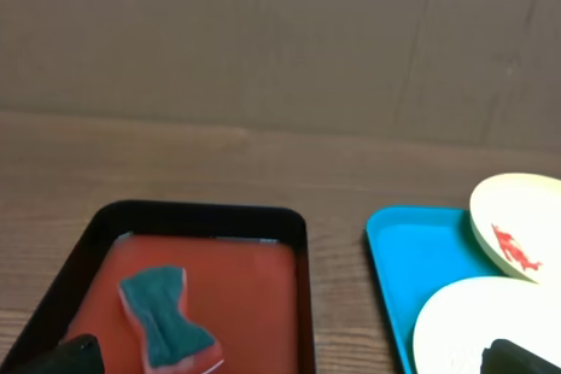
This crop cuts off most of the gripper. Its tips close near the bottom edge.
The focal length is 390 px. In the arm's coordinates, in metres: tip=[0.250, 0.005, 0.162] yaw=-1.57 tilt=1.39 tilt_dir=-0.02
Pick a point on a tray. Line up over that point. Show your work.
Tray: pixel (427, 252)
Where the gripper would land: below the picture
Error right in the picture ≈ 0.152 m
Error up in the picture ≈ 0.241 m
Picture right, in the arm's axes = (cos(yaw), sin(yaw)) = (cos(-1.57), sin(-1.57)) = (0.001, -1.000)
Picture up, in the arm's axes = (-sin(yaw), cos(yaw)) = (1.000, 0.001)
Move = error right · picture right + error up · picture up = 0.152 · (0.001, -1.000) + 0.241 · (1.000, 0.001) = (0.241, -0.152) m
New position = tip + move = (0.250, 0.005) + (0.241, -0.152) = (0.491, -0.147) m
Distance to move = √(0.241² + (-0.152)²) = 0.285 m
Already lined up (within 0.02 m)? 0.285 ≥ 0.02, so no
